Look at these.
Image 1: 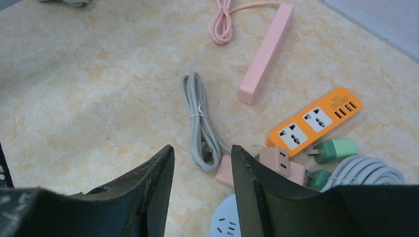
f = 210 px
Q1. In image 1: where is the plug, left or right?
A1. Right.

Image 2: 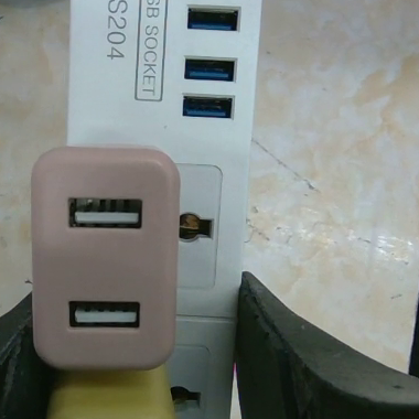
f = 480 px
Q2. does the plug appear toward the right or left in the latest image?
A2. Left.

